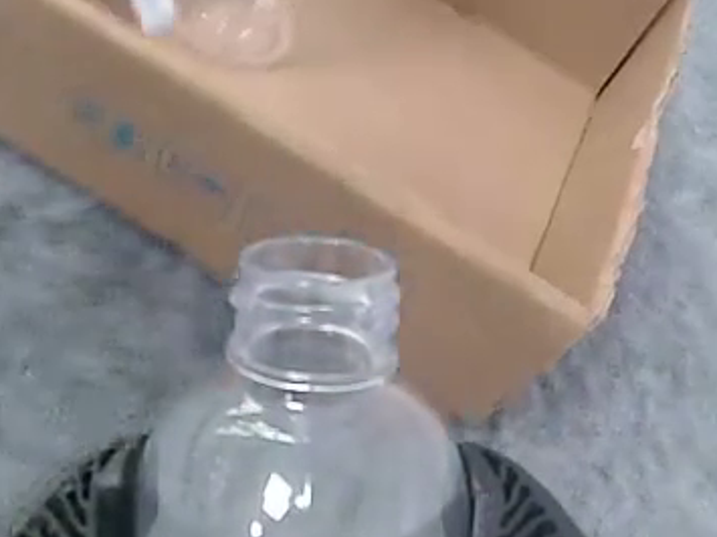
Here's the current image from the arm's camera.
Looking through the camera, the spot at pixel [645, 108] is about 258 mm away.
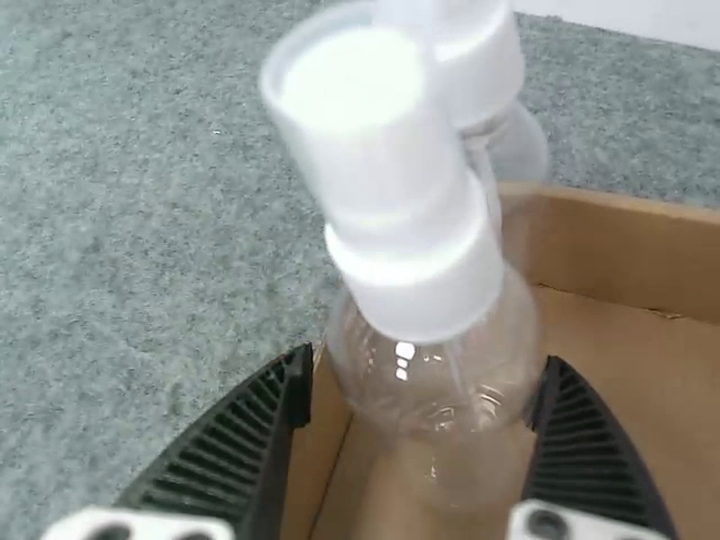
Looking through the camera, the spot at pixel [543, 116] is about 254 mm away.
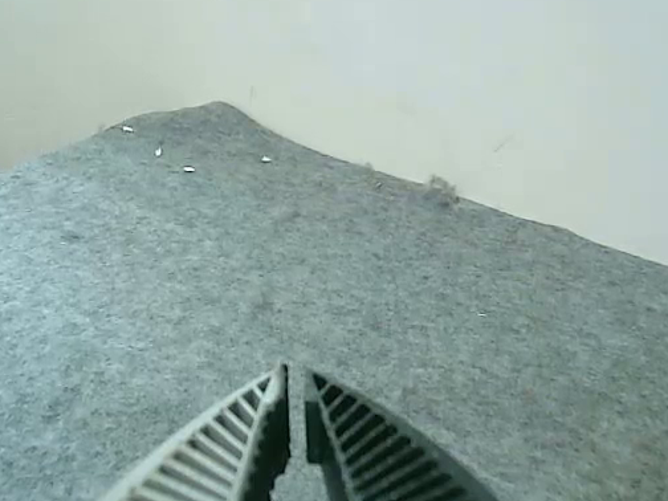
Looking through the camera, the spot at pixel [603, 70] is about 466 mm away.
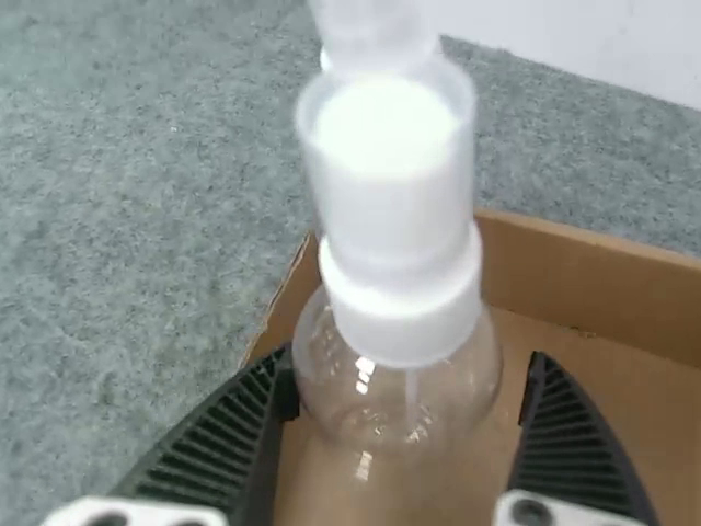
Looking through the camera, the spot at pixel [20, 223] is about 236 mm away.
